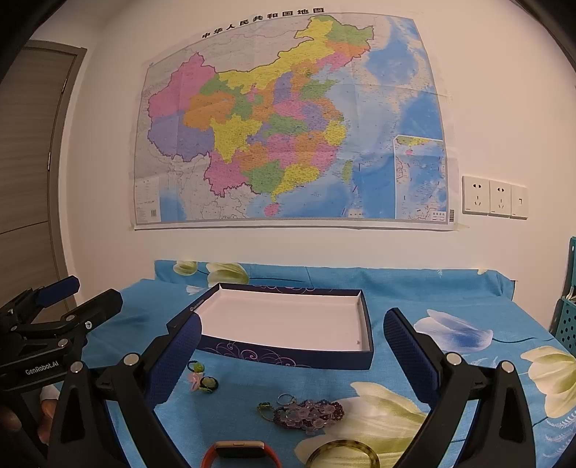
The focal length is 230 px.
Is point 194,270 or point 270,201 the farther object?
point 194,270

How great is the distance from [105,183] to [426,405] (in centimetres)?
108.1

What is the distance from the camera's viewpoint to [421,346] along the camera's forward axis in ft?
0.219

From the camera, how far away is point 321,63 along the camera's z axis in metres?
0.425

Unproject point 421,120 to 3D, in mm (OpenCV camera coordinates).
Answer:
(302, -265, 397)

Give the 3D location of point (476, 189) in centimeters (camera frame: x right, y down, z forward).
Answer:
(44.3, -11.6, 38.2)

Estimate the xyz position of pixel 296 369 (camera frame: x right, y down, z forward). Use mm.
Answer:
(10, 167, 241)

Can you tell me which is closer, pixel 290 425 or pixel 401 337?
pixel 401 337

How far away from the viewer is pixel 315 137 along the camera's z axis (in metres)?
0.461

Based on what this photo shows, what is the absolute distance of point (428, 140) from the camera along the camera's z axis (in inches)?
15.82

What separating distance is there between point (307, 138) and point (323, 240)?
23.2 cm

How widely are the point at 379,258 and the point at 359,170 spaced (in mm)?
201

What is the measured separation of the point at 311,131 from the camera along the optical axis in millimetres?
460

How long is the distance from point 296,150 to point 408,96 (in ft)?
0.994

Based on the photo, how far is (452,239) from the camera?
420 millimetres

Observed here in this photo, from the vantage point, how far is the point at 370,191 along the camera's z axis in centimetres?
45.5

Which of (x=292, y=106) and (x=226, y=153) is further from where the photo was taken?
(x=226, y=153)

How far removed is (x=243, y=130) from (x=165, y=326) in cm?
45.9

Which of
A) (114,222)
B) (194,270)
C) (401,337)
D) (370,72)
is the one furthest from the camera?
(114,222)

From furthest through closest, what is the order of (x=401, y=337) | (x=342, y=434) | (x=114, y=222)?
1. (x=114, y=222)
2. (x=342, y=434)
3. (x=401, y=337)

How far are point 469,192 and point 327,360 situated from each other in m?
0.479

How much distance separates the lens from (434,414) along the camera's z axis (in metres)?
0.035

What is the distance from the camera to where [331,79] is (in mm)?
428
